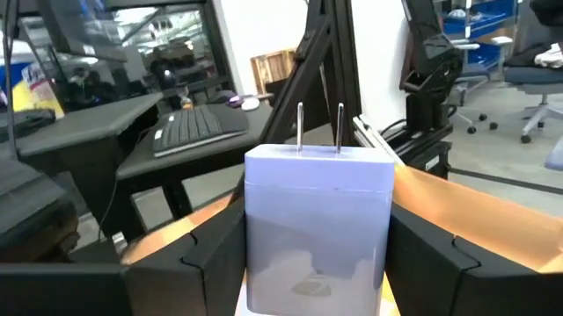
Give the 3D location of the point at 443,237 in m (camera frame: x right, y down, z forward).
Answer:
(0.041, 0.020, 0.073)

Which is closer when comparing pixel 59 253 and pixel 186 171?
pixel 59 253

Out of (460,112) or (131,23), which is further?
(460,112)

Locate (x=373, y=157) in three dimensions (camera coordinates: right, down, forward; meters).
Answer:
(0.027, -0.001, 0.087)

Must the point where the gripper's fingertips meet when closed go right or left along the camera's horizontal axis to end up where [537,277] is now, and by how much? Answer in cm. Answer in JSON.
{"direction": "right", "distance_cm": 2.9}

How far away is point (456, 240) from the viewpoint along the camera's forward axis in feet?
0.235

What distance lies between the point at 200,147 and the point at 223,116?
0.585 ft

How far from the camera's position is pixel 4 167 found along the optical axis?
0.196 metres

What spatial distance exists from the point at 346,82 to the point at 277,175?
0.948 feet

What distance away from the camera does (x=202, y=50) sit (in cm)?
314.7

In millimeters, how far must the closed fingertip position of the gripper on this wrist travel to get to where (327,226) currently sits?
24

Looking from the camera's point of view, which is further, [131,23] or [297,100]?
[131,23]

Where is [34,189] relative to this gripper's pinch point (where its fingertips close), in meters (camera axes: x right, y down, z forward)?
(-0.191, 0.001, 0.094)

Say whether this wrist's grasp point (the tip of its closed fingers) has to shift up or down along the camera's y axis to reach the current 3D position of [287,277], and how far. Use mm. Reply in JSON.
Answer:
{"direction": "down", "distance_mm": 18}

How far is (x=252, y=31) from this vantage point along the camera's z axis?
2.994 m

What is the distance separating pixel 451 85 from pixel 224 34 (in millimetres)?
2893

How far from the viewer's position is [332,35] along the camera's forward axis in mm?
319

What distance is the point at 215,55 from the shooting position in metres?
3.183

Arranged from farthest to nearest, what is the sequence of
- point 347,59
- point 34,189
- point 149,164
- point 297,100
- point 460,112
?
point 460,112 > point 149,164 > point 347,59 > point 297,100 > point 34,189

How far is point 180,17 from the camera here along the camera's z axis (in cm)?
298.0

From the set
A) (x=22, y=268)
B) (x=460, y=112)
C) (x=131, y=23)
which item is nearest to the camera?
(x=22, y=268)

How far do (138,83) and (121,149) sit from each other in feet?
9.430

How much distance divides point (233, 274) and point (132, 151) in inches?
23.69

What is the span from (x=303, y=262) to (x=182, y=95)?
1024 mm

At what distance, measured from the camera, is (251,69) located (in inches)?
123.04

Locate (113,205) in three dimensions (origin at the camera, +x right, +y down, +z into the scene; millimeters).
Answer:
(-330, 87, 545)

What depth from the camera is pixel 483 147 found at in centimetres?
229.7
